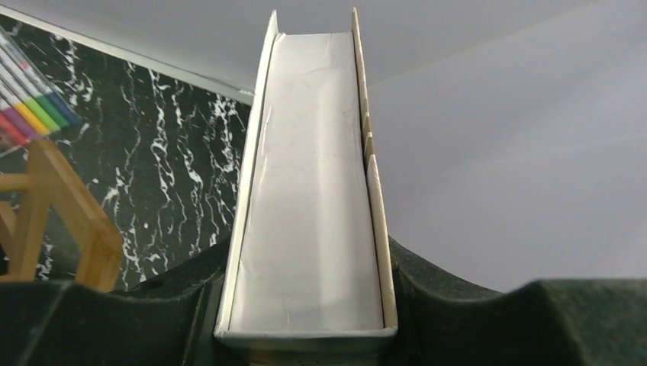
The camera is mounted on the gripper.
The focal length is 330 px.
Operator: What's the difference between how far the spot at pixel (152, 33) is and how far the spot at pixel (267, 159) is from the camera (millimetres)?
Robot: 393
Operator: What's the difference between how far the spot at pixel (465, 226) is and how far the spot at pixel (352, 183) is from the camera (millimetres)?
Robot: 553
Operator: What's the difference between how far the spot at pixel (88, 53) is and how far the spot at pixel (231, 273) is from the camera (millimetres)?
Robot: 370
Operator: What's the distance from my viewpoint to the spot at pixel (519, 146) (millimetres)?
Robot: 615
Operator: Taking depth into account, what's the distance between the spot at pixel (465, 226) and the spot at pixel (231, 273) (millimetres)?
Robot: 652
